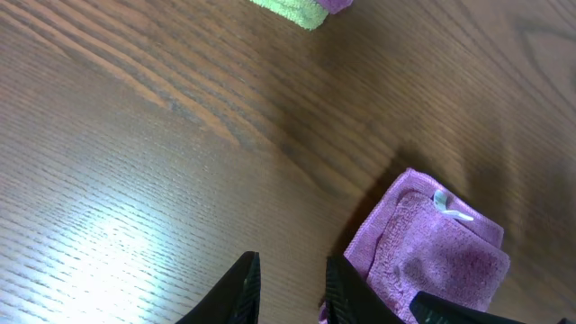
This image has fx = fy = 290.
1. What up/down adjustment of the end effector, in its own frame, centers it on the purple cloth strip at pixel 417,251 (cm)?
down: 11.2 centimeters
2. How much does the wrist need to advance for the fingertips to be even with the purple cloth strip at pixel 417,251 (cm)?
12.6 centimeters
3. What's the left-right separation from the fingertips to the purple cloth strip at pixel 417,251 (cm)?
right: 11.3 centimeters
